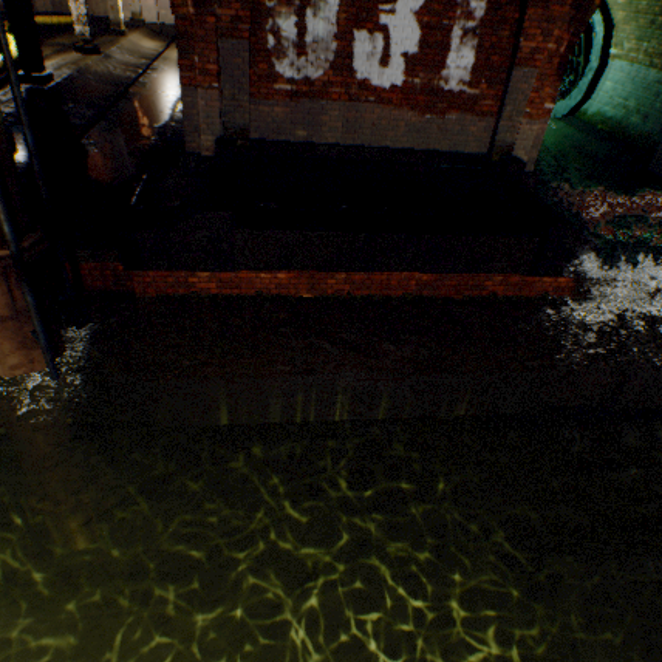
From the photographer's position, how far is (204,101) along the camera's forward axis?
846 cm

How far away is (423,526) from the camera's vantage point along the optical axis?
9.36m

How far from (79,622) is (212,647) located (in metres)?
2.15

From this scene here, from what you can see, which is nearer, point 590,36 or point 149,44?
point 590,36

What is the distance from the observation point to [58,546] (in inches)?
334

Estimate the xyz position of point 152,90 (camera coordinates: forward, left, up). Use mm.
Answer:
(15424, 5444, 7339)

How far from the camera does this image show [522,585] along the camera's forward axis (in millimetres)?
8688

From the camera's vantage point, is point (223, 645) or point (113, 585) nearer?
point (223, 645)

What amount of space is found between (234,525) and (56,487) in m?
3.05

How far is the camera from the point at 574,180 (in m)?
11.9

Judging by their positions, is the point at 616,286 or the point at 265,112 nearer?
the point at 265,112

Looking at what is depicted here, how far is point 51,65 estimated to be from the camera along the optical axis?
14613 mm

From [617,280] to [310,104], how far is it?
21.7ft

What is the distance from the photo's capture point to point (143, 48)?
20.4m

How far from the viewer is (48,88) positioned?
12.4 m

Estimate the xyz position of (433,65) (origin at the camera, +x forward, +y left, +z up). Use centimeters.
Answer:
(866, -180, 461)

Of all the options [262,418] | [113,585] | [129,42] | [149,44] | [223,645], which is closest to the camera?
[223,645]

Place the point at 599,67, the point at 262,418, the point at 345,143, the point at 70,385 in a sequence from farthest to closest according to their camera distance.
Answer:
1. the point at 599,67
2. the point at 262,418
3. the point at 345,143
4. the point at 70,385

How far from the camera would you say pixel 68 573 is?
8.18 metres

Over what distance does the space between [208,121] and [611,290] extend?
320 inches

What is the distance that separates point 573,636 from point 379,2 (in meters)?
10.9

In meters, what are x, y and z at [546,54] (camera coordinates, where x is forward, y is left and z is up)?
(8.69, -3.81, 4.84)

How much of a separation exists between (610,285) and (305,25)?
719 centimetres
